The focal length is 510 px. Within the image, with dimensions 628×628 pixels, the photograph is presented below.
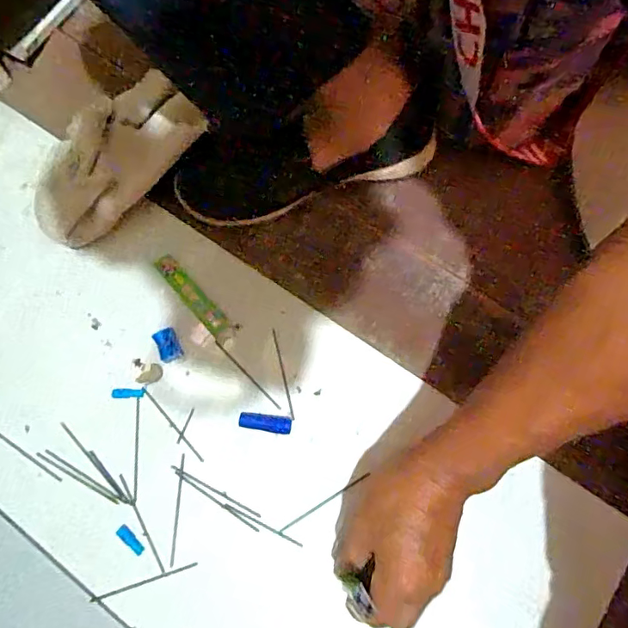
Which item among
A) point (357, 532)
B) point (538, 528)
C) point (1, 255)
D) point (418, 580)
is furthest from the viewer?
point (1, 255)

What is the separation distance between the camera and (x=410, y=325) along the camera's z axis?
1.639 feet

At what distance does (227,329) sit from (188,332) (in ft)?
0.121

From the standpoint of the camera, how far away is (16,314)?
505mm

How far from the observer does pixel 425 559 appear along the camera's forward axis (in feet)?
1.106

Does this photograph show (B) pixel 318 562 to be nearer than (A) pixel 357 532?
No

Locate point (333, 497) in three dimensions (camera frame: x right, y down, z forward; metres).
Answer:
(0.017, 0.158, 0.442)

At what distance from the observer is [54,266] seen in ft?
1.694

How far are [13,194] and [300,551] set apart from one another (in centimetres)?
46.0

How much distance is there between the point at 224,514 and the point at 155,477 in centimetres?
7.0

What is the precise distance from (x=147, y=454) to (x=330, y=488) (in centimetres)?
16.6

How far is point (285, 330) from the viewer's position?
495 mm

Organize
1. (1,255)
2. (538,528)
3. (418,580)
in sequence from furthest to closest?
(1,255)
(538,528)
(418,580)

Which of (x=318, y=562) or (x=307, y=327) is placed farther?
(x=307, y=327)

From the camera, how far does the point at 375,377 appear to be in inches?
18.93

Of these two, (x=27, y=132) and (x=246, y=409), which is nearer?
(x=246, y=409)

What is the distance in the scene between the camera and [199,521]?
0.440 m

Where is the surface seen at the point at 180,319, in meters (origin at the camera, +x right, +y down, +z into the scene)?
(-0.129, 0.005, 0.494)

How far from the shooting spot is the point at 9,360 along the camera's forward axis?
493 mm

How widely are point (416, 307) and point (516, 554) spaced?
232 mm

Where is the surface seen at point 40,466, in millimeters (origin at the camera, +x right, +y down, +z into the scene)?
(-244, 136, 458)

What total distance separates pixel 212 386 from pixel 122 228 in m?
0.180

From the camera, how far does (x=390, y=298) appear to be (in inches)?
20.10
